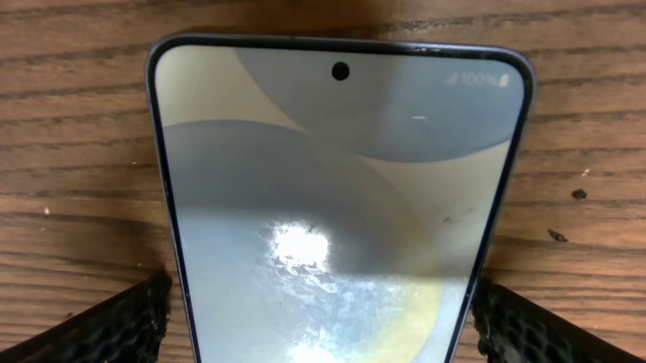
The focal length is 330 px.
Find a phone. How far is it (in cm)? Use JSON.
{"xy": [337, 141], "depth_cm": 6.8}
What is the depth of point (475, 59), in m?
0.06
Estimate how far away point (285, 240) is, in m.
0.08
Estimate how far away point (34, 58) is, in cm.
6.9
